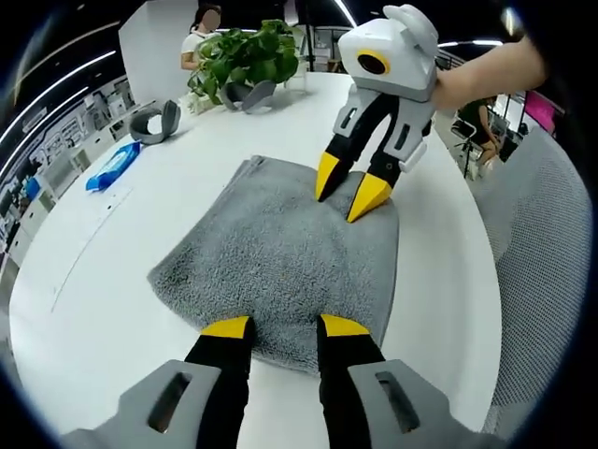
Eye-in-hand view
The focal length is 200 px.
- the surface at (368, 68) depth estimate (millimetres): 112
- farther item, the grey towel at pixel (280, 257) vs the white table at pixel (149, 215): white table
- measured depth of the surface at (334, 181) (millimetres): 186
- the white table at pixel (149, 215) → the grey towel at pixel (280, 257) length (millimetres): 201
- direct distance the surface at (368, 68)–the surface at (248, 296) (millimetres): 197
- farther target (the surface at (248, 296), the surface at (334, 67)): surface at (334, 67)
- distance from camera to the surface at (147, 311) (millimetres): 133
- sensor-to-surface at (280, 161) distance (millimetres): 223
